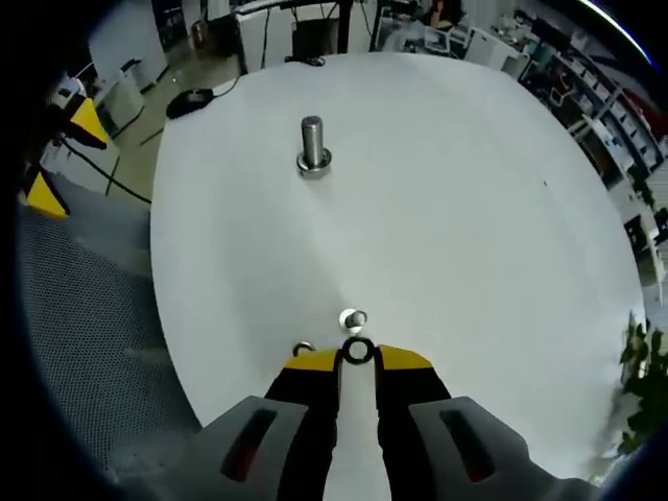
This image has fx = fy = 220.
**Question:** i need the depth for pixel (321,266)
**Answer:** 193 mm

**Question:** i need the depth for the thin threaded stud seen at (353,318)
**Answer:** 179 mm

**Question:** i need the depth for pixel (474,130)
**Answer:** 291 mm

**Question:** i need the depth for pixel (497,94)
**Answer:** 394 mm

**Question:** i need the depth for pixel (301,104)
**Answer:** 276 mm

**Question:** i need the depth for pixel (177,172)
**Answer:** 222 mm

